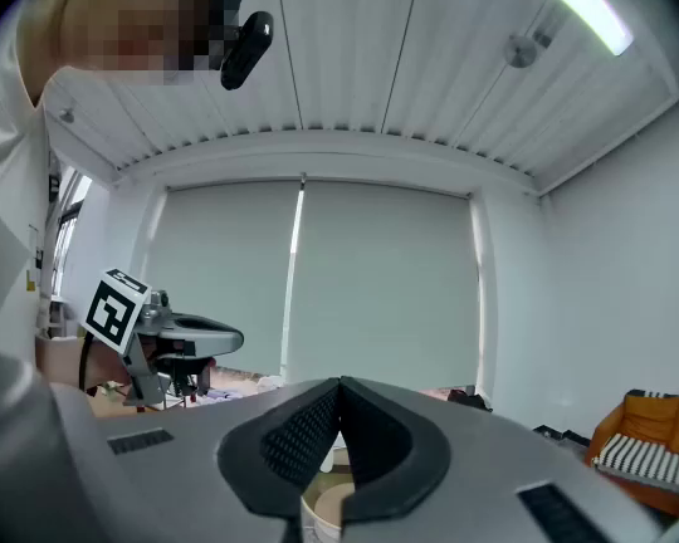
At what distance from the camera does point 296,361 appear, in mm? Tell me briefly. In camera coordinates, point 296,361 has a depth of 1500 mm.
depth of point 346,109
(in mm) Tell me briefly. Point 346,109 appears at a camera distance of 1437 mm.
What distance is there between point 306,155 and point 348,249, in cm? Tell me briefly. The direct distance between point 306,155 and point 348,249 works out to 102.6 cm.
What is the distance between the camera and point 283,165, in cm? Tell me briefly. The z-distance from the camera to point 283,165 is 179.0 cm.
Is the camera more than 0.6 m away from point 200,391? yes
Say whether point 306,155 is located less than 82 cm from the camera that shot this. no
